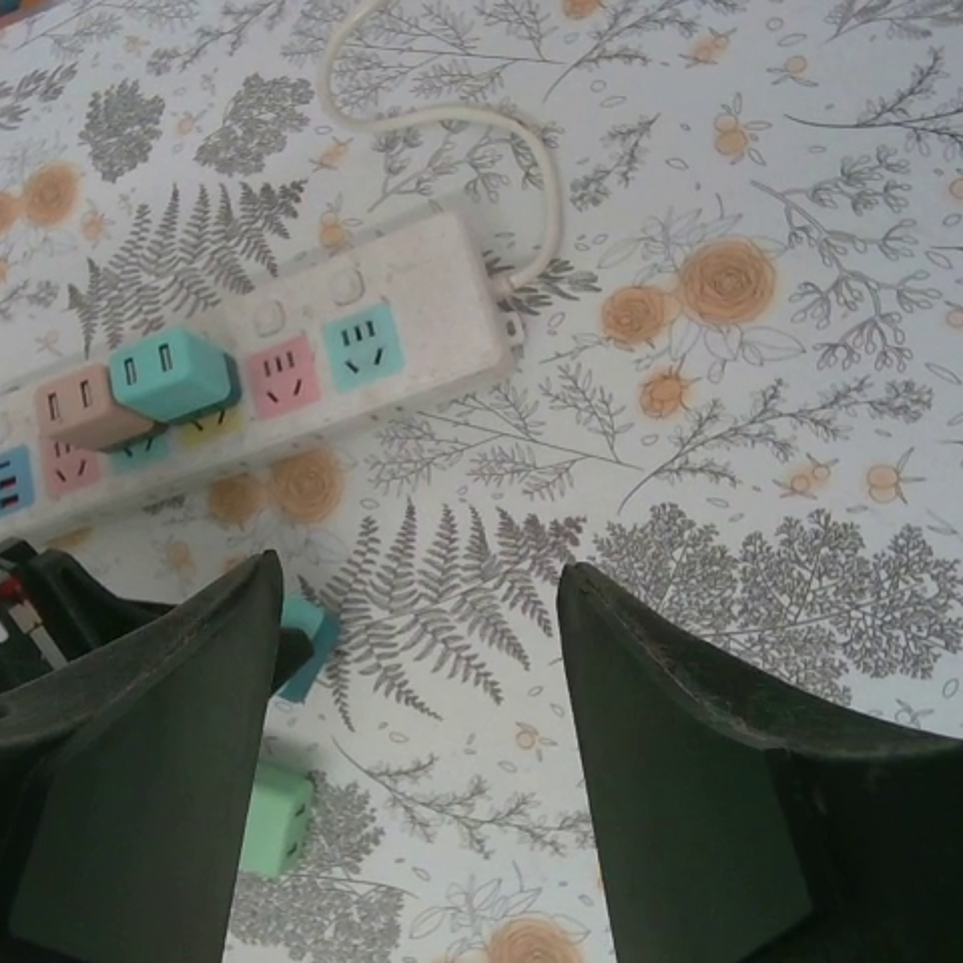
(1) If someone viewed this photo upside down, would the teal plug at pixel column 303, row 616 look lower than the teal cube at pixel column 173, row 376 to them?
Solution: no
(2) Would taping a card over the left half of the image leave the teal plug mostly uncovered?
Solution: no
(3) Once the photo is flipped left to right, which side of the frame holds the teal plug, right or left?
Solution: right
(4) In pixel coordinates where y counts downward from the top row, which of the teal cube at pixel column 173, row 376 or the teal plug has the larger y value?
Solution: the teal plug
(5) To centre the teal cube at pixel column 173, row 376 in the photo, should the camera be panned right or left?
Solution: left
